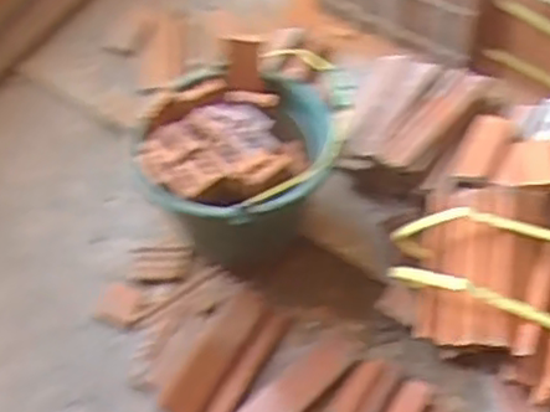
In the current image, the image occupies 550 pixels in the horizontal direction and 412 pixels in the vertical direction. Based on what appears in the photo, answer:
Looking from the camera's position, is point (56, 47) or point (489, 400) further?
point (56, 47)

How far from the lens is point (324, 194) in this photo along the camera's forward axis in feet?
4.525

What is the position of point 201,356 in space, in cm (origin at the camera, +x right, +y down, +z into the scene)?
(-11.2, 22.8, 126.6)

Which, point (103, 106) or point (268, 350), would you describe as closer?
point (268, 350)

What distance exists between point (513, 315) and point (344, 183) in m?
0.360

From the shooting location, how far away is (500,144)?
1342 millimetres

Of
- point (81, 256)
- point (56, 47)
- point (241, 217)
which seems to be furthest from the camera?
point (56, 47)

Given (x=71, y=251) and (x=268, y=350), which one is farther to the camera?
(x=71, y=251)

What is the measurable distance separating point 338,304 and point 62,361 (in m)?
0.456

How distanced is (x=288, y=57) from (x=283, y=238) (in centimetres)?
30.3

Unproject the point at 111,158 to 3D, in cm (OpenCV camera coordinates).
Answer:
(-29.7, -8.7, 147.2)

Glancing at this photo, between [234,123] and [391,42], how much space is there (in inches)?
17.57

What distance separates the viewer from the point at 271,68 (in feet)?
4.157

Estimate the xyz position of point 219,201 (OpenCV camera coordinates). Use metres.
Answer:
(-0.080, -0.007, 1.164)

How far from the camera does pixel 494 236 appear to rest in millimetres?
1220

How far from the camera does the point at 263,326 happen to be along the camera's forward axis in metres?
1.280

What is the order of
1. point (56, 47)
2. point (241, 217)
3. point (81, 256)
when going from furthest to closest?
point (56, 47) → point (81, 256) → point (241, 217)

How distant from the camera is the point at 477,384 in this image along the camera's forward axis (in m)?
1.236

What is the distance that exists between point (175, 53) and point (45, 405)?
0.657 meters

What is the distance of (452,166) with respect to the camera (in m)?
1.354

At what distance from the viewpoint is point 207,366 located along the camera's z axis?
4.145 ft

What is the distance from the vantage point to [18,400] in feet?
4.110

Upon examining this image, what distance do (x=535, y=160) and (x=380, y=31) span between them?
15.25 inches
